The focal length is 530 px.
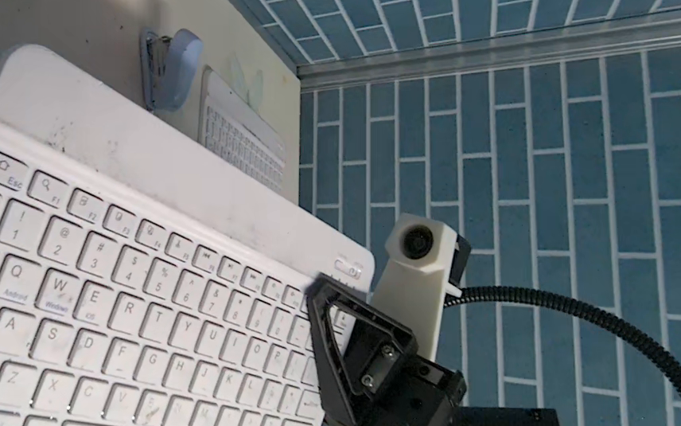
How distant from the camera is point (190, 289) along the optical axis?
0.730 ft

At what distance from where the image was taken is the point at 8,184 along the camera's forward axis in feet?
0.47

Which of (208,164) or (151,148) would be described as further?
(208,164)

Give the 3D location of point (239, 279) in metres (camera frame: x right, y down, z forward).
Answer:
(-0.047, 0.029, 0.247)

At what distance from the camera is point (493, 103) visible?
85.8 cm

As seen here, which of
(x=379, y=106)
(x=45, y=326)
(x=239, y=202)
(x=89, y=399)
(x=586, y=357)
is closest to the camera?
(x=45, y=326)

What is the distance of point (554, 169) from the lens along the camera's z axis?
0.84 m

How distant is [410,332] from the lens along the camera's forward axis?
33.0 centimetres

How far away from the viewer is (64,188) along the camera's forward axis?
6.42 inches

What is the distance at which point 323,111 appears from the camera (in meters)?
0.90

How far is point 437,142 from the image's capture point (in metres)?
0.87

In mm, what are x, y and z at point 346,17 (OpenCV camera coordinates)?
(2, -239, 727)

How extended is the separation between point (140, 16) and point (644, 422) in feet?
2.41

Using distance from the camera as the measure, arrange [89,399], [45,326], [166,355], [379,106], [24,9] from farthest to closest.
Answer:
1. [379,106]
2. [24,9]
3. [166,355]
4. [89,399]
5. [45,326]

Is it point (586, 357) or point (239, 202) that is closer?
point (239, 202)

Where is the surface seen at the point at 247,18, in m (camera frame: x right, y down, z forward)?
(-0.119, -0.231, 0.670)

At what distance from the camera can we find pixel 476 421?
0.38m

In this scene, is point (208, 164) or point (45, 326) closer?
point (45, 326)

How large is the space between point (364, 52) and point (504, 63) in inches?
7.33

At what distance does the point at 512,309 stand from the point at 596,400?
126 mm

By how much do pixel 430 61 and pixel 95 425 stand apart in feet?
2.49

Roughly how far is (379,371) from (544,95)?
624 millimetres

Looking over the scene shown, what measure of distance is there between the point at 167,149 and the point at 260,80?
0.49 m
